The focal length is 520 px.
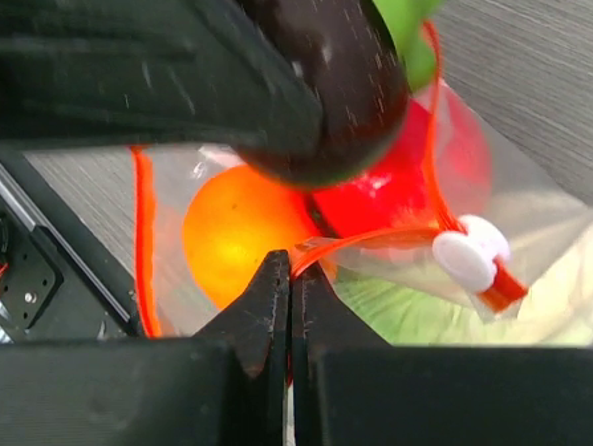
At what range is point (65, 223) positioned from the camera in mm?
507

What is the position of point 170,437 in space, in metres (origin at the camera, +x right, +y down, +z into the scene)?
(-0.008, 0.013, 0.032)

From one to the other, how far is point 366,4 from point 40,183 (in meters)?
0.488

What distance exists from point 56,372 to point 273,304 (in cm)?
6.9

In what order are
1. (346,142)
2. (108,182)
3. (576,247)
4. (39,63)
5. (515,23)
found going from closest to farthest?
(39,63) → (346,142) → (576,247) → (515,23) → (108,182)

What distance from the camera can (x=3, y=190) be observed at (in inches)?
21.47

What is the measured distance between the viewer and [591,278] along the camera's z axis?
27.9 centimetres

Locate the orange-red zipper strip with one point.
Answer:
[361, 242]

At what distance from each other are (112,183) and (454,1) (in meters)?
0.327

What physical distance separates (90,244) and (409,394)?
49.7cm

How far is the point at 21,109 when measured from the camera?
113mm

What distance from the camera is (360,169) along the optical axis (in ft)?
0.444

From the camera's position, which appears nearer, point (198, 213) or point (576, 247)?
point (198, 213)

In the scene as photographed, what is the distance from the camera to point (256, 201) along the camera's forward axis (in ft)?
0.717

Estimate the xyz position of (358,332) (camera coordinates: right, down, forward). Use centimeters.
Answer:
(1.1, 1.8, 8.9)

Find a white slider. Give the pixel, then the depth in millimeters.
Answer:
(470, 251), 142 millimeters

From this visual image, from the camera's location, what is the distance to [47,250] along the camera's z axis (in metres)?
0.503

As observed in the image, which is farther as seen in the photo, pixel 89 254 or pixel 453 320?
pixel 89 254

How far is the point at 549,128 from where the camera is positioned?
0.314 m
